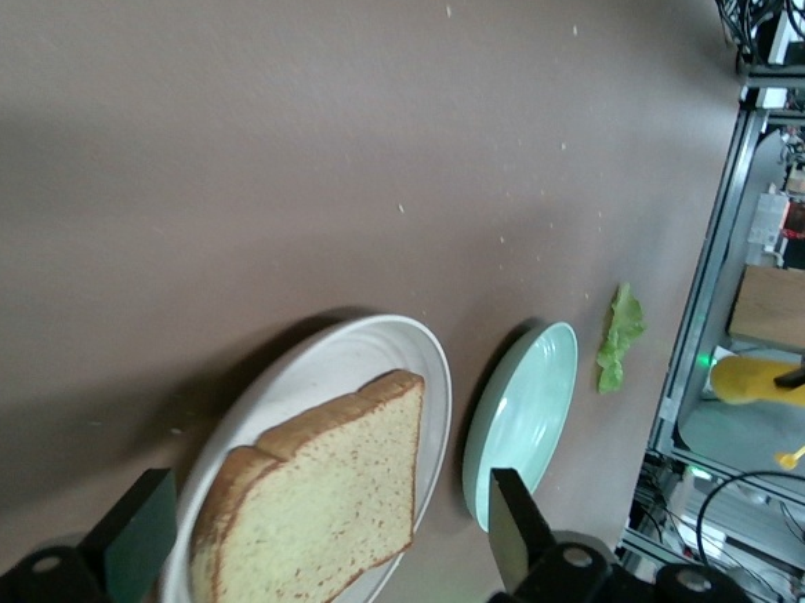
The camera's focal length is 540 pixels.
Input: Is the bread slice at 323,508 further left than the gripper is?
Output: Yes
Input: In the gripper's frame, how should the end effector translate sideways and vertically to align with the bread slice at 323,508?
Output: Left: 12 millimeters / down: 63 millimeters
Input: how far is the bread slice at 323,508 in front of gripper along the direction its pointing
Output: 99 millimeters
